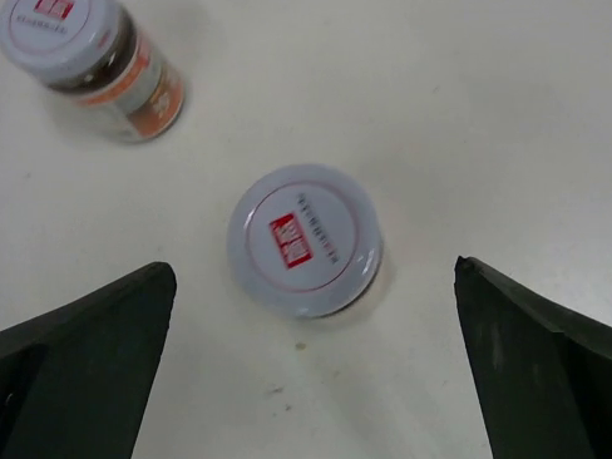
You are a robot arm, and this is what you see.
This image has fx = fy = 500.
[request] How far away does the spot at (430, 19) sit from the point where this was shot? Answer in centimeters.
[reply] It's roughly 31.0 cm from the lens.
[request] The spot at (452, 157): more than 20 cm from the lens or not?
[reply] Yes.
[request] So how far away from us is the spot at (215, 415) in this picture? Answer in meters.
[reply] Approximately 0.278 m.
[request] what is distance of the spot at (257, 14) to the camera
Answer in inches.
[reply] 13.2 in, roughly.
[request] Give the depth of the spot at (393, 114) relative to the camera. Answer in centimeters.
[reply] Close to 30.0 cm.
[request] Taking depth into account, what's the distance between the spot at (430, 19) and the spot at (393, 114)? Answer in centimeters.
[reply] My estimate is 7.1 cm.
